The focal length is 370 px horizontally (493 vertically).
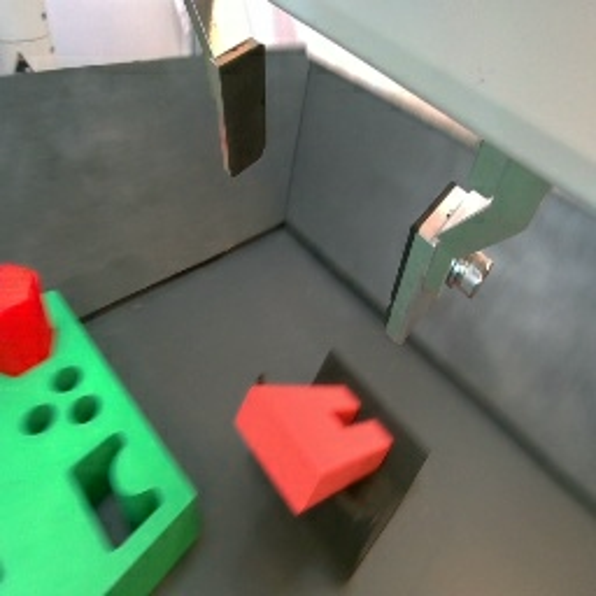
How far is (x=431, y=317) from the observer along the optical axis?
0.446m

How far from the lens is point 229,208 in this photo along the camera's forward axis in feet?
1.694

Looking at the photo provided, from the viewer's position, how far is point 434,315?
446 millimetres

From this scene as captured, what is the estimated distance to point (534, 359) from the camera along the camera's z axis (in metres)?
0.392

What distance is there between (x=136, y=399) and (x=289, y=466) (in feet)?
0.677

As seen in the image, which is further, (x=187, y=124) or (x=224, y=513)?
(x=187, y=124)

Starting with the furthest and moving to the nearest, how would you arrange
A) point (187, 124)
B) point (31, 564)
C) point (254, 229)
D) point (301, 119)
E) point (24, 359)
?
point (301, 119) > point (254, 229) > point (187, 124) > point (24, 359) > point (31, 564)

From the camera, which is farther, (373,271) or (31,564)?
(373,271)

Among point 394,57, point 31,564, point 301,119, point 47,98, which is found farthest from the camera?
point 301,119

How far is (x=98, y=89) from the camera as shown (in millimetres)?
427

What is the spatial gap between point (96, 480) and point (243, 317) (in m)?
0.209

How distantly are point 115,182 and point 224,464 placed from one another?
0.922 feet

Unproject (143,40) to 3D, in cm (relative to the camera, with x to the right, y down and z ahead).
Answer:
(-37.6, -49.6, 91.9)

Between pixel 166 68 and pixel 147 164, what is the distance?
0.345 feet

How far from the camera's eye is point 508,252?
0.425m

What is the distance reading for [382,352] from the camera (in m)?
0.443

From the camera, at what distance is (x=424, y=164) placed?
19.41 inches

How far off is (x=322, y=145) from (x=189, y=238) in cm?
23.9

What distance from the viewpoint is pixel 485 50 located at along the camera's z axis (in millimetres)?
61

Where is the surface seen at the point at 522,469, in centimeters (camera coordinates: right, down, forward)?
(23.6, 12.9, 36.8)

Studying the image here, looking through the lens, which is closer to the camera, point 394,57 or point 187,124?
point 394,57

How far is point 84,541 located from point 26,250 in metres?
0.256

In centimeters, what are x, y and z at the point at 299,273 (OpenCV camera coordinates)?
(1.1, -2.8, 51.5)
